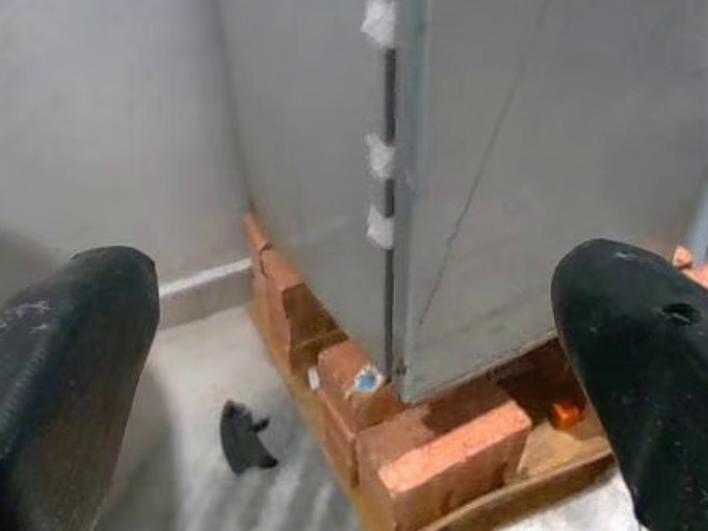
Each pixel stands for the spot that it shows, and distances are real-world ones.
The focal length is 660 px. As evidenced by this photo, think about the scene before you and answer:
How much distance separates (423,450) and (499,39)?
49.2 centimetres

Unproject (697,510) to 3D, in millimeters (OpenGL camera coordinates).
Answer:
(36, -26, -72)

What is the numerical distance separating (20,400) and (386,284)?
588mm

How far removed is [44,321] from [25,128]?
0.865 m

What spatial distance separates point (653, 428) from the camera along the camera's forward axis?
7.8cm

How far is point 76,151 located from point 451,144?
1.852 feet

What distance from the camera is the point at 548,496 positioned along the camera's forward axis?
0.877 meters

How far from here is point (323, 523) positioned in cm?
85.9

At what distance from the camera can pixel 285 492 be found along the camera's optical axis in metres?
0.888

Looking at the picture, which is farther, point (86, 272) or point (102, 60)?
point (102, 60)

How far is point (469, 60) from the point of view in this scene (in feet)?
1.611

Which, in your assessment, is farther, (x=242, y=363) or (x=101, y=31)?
(x=242, y=363)

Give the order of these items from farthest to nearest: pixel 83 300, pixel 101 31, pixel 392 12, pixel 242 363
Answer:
pixel 242 363
pixel 101 31
pixel 392 12
pixel 83 300

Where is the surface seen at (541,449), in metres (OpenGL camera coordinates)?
(0.255, -0.251, -0.920)

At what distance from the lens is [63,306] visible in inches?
2.86

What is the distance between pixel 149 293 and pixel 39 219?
35.04 inches

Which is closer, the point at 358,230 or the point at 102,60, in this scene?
the point at 358,230

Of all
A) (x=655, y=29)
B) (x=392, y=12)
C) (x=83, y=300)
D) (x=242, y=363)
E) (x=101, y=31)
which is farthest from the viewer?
(x=242, y=363)

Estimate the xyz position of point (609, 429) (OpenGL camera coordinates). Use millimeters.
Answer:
(34, -22, -89)

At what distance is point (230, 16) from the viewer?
798 millimetres

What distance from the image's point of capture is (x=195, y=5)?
0.843 metres

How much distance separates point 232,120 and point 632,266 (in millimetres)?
898

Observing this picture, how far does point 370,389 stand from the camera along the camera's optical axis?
0.780m
